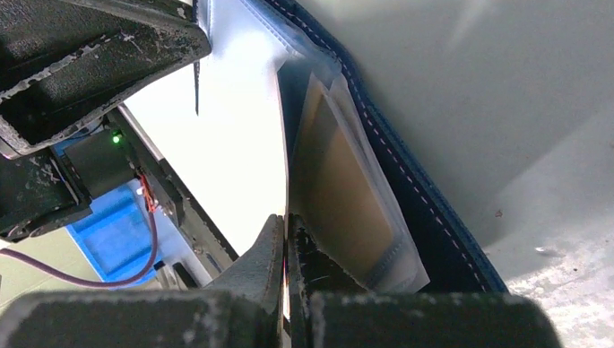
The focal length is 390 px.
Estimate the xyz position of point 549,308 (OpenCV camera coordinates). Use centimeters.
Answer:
(6.4, 3.5, 10.3)

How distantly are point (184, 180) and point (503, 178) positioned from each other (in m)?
0.288

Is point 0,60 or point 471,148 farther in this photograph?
point 0,60

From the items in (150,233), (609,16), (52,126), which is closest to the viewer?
(609,16)

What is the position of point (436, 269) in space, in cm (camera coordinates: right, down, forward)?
(3.8, 2.8, 11.6)

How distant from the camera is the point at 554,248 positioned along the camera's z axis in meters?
0.094

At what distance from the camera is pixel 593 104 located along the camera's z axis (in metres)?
0.073

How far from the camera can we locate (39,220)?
338 mm

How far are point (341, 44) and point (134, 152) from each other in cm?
34.3

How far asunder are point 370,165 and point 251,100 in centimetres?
7.0

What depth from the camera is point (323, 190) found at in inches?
5.33

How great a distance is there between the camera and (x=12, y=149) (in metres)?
0.136

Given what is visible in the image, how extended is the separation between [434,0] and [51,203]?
0.367 m

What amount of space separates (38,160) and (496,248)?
38.4 centimetres

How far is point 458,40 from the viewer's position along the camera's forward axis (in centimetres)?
8.6

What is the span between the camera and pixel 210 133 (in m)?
0.228

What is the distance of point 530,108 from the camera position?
82mm

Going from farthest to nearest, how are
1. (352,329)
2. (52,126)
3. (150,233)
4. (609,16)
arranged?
1. (150,233)
2. (52,126)
3. (609,16)
4. (352,329)

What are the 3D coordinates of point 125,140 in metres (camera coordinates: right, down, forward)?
(-0.191, -0.035, 0.396)

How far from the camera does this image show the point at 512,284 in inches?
4.29

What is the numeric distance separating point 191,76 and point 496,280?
0.175 m

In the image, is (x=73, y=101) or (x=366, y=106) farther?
(x=73, y=101)

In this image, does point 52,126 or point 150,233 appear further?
point 150,233
